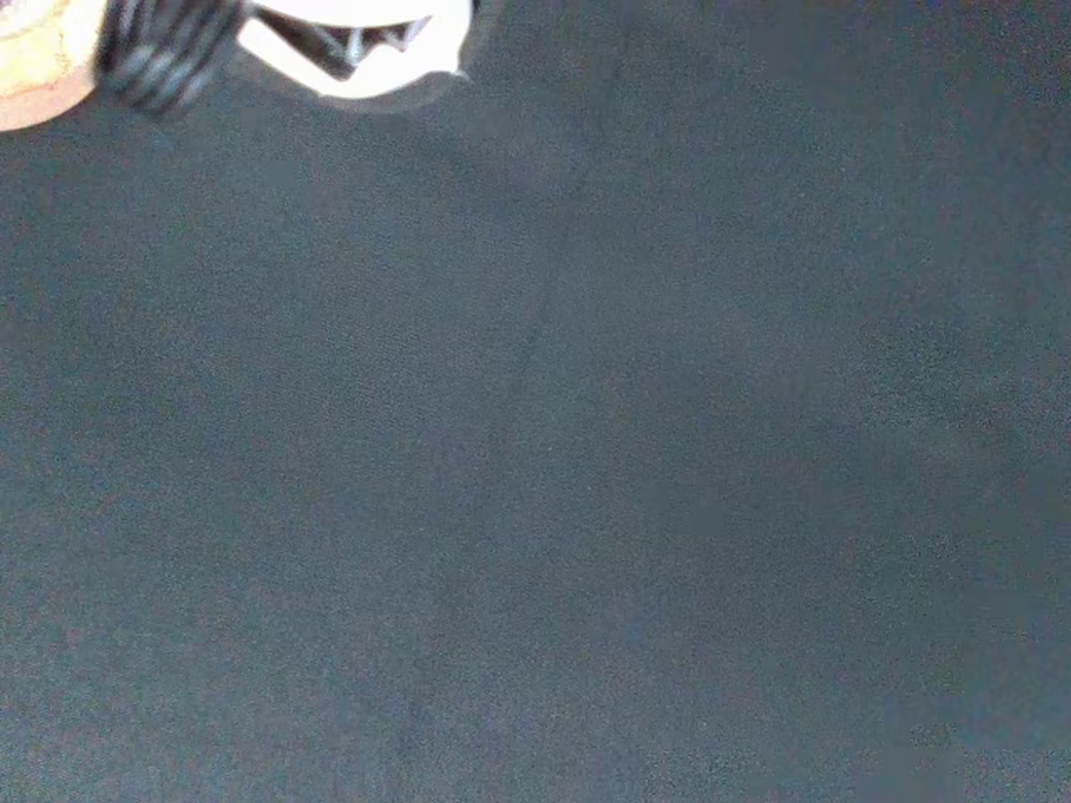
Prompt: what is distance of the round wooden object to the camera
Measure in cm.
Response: 26.1 centimeters or so.

